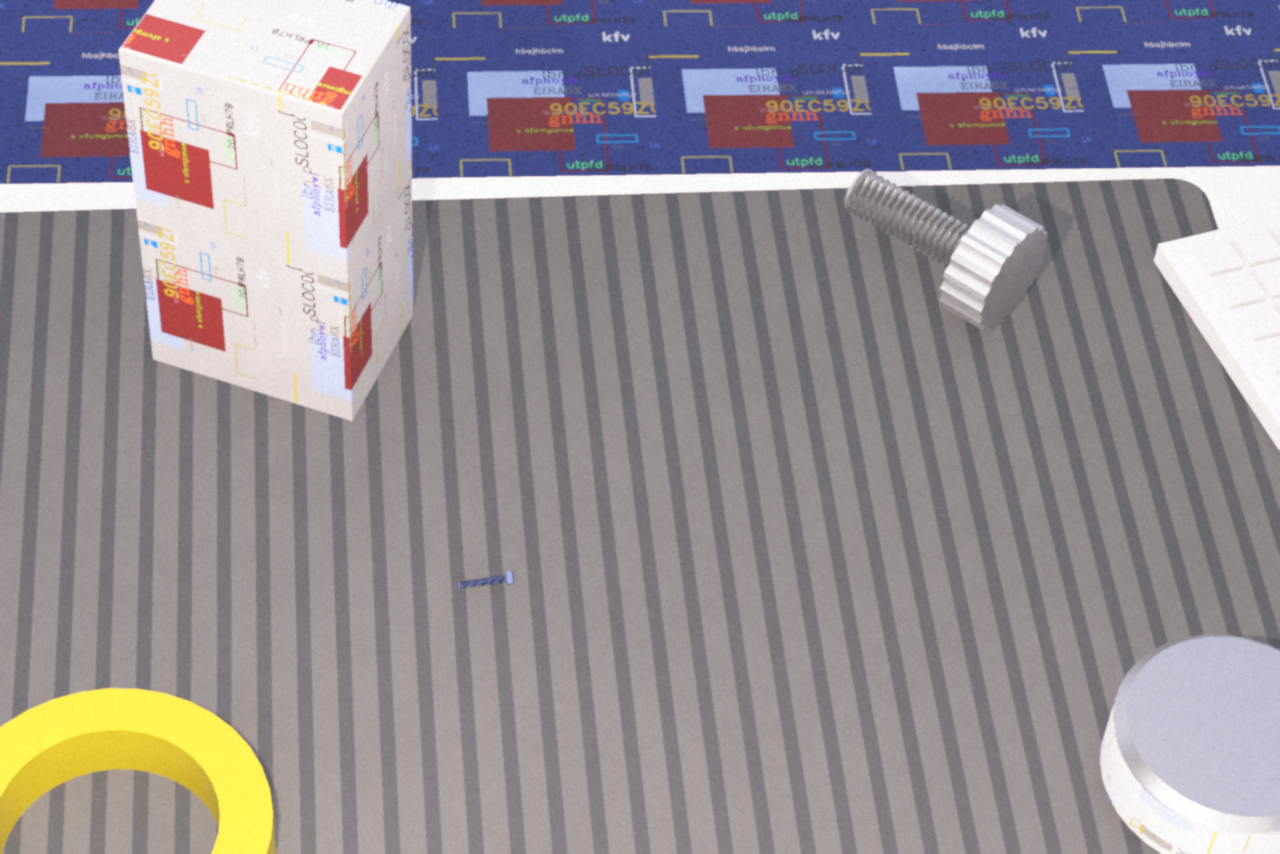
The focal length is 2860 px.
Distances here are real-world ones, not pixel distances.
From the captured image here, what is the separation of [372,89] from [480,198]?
0.187 meters

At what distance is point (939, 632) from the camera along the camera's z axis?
1.067m

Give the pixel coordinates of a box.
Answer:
(274, 190)

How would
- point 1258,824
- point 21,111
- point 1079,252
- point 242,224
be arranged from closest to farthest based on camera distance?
point 1258,824 < point 242,224 < point 1079,252 < point 21,111

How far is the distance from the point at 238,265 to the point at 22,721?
19.4 centimetres

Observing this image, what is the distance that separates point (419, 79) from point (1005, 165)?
0.485 m

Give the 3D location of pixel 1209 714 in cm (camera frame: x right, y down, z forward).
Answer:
(20.0, 10.1, 100.5)

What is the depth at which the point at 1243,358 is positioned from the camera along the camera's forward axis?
114.8 centimetres

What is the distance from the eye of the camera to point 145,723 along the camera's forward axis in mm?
992

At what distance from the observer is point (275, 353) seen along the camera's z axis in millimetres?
1105

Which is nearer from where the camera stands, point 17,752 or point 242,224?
point 17,752

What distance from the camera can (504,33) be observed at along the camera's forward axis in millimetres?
2398

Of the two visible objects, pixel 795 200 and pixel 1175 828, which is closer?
pixel 1175 828

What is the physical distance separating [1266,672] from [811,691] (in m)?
0.163

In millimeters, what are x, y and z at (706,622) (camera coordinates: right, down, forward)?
(25, 73, 1064)

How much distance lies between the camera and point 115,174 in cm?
226.4

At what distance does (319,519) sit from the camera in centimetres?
108.7

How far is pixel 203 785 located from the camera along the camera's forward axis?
99.1 cm
